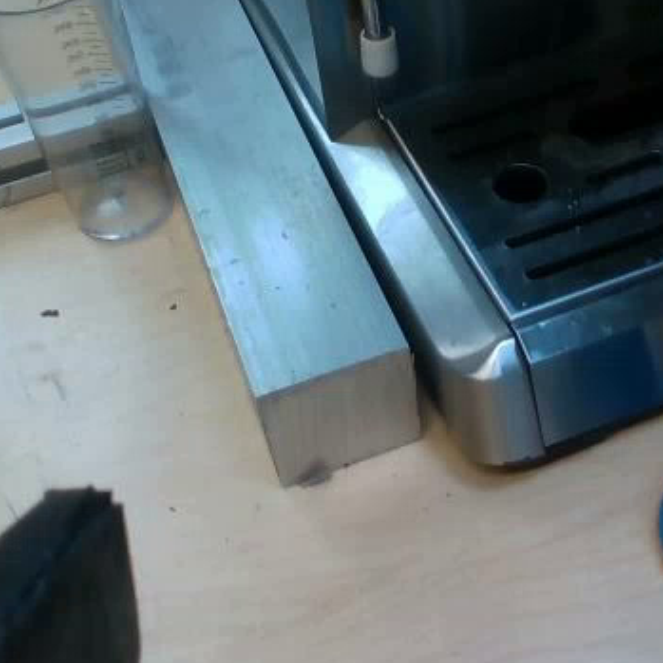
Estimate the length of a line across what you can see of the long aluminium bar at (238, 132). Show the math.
Real span ≈ 5.0 cm
Edge pixels: (168, 157), (293, 113)
Span in pixels = √((293 - 168)² + (157 - 113)²) = 133 px
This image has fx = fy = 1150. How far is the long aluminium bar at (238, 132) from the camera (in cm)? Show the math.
Depth = focal length · real span / span in pixels = 1150 · 5.0 / 133 = 43.2 cm
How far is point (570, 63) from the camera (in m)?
0.43
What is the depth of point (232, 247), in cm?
39.2
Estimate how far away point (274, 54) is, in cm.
46.1
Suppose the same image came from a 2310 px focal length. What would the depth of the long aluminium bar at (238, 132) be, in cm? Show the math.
Depth = focal length · real span / span in pixels = 2310 · 5.0 / 133 = 86.8 cm
